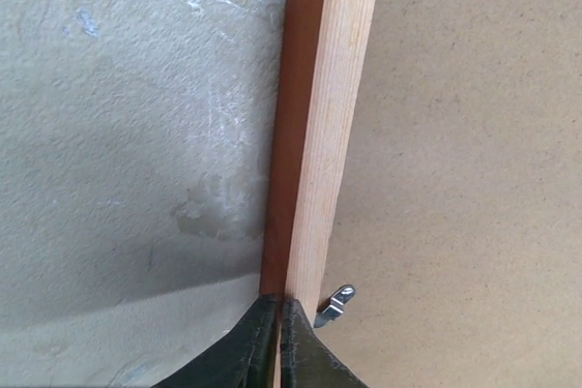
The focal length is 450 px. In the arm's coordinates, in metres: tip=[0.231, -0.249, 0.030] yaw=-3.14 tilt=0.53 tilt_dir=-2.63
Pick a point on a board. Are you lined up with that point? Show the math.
Board: at (530, 167)
Spot straight below the gripper: (260, 278)
Error right in the image ≈ 0.132 m
Error up in the image ≈ 0.018 m
Image right, in the arm's axes = (cos(yaw), sin(yaw)) = (cos(-3.14), sin(-3.14)) = (-1.000, -0.002)
Image up, in the arm's axes = (-sin(yaw), cos(yaw)) = (0.002, -1.000)
Move = error right * image right + error up * image up = 0.132 * (-1.000, -0.002) + 0.018 * (0.002, -1.000) = (-0.132, -0.018) m
Target = tip + move = (0.231, -0.249) + (-0.132, -0.018) = (0.099, -0.267) m
Distance to move = sqrt((-0.132)^2 + (-0.018)^2) = 0.133 m
Lined up (within 0.02 m)? 0.133 >= 0.02, so no
